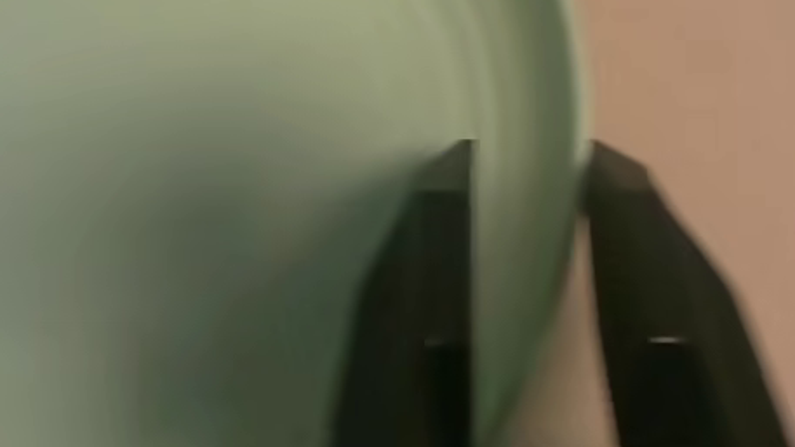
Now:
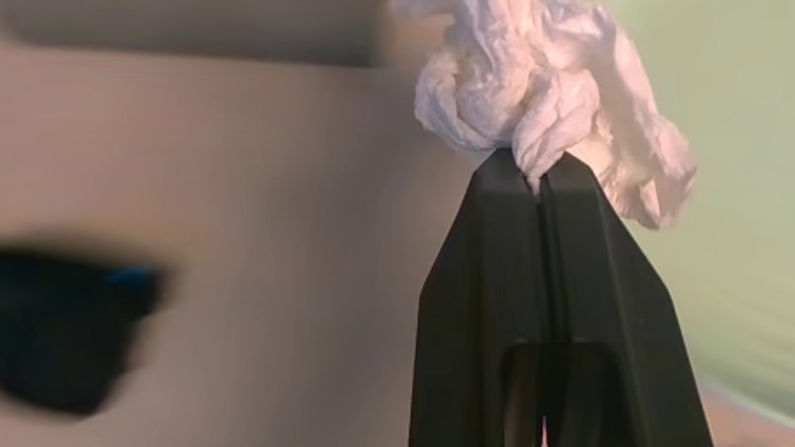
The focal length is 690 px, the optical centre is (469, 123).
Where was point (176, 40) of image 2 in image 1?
out of view
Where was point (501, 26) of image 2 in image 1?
out of view
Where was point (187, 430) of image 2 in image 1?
out of view
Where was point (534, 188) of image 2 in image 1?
moved
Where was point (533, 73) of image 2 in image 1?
out of view
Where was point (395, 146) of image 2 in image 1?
out of view
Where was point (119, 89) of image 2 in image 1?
out of view
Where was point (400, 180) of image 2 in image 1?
out of view
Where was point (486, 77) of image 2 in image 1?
out of view
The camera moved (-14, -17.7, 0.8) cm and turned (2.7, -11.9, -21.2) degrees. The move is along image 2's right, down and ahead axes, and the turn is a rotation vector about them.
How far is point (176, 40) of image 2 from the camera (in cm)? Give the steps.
Same point in image 1: out of view, so can't triangulate
Depth ≈ 27.0 cm
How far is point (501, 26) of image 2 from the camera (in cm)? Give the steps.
Same point in image 1: out of view, so can't triangulate
Depth ≈ 11.7 cm
